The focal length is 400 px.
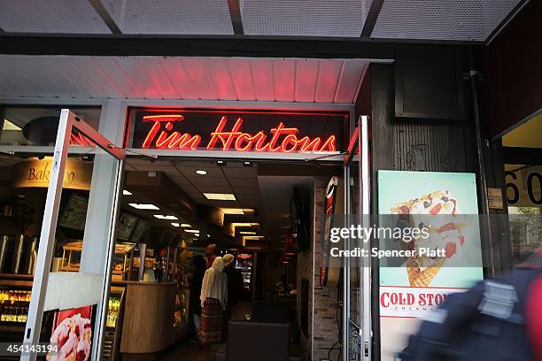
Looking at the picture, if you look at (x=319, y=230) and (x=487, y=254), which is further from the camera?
(x=319, y=230)

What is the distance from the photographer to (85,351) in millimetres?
3221

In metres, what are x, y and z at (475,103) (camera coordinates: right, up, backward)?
(1.51, 0.57, -2.97)

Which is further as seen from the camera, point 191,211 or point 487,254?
point 191,211

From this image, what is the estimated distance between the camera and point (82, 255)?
3.64 metres

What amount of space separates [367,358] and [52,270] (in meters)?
2.18

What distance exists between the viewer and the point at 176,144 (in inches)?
153

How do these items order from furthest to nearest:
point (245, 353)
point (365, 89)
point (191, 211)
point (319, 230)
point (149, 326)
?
point (191, 211) → point (149, 326) → point (319, 230) → point (245, 353) → point (365, 89)

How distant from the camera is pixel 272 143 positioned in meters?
3.84

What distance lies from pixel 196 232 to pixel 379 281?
1315cm

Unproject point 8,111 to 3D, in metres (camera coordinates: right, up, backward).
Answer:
(-2.71, 0.71, -4.16)

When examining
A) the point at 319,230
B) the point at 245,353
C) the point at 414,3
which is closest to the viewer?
the point at 414,3

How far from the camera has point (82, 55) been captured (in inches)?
130

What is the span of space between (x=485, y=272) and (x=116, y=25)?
3125 mm

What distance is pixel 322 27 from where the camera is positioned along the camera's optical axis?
9.27ft

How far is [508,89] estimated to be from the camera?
2695mm

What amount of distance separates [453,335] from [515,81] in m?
2.52

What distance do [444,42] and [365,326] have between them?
204 centimetres

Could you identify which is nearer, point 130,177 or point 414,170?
point 414,170

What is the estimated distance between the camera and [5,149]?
13.0 ft

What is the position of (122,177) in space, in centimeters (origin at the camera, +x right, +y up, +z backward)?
(-139, 3, -379)

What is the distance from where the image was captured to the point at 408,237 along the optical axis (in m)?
2.84

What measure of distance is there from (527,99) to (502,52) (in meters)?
0.51
